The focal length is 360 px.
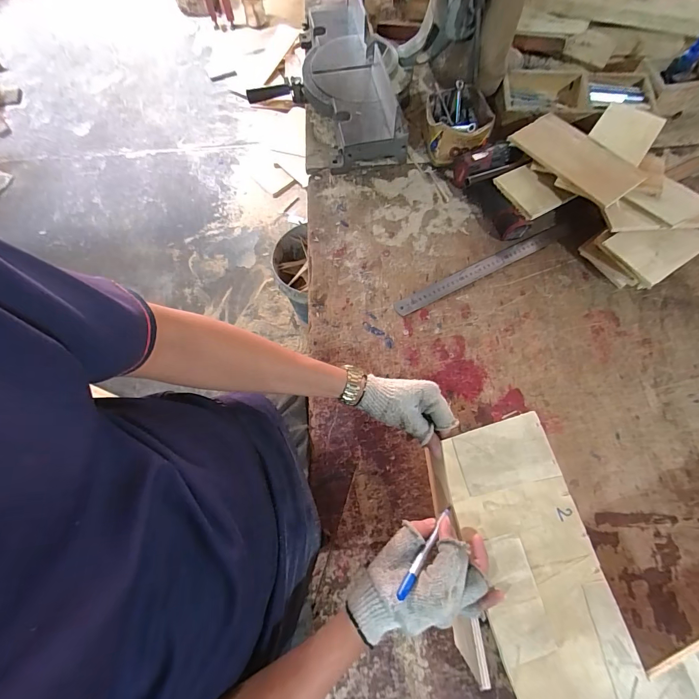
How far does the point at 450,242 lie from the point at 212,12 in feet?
7.57

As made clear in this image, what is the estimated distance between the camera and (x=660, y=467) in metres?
0.54

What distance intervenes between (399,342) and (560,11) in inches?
32.48

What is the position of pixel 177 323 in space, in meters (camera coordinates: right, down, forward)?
(-0.191, -0.029, 0.401)

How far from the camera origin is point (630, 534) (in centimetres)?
51.3

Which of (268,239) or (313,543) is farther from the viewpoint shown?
(268,239)

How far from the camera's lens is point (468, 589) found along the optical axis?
15.27 inches

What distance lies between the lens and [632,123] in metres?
0.67

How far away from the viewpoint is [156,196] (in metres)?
1.67

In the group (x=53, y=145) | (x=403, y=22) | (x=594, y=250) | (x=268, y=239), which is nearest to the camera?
(x=594, y=250)

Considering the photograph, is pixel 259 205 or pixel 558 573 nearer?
pixel 558 573

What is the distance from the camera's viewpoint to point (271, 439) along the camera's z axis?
0.46 m

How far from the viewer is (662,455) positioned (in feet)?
1.80

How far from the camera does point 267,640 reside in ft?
1.22

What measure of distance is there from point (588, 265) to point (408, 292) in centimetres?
33.2

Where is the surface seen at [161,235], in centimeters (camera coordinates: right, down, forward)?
(-84.4, -51.0, 162.0)

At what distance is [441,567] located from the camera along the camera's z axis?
37.3cm

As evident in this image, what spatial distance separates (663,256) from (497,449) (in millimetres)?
458

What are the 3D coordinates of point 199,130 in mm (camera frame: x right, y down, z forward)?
(-733, -1070, 1767)

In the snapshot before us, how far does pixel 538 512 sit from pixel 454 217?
21.09 inches

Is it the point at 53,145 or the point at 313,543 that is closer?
the point at 313,543

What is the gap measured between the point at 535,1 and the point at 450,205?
1.602ft

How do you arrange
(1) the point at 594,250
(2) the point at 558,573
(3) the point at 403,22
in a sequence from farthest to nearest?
(3) the point at 403,22 > (1) the point at 594,250 > (2) the point at 558,573
